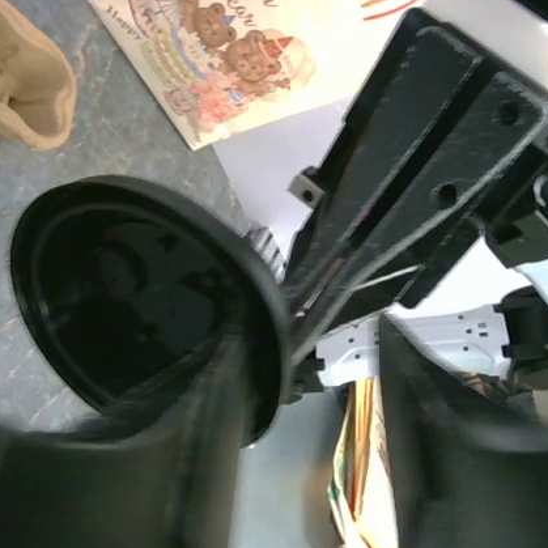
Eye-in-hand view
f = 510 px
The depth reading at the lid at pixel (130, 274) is 154mm.
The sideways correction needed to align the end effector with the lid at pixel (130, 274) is 55mm left.
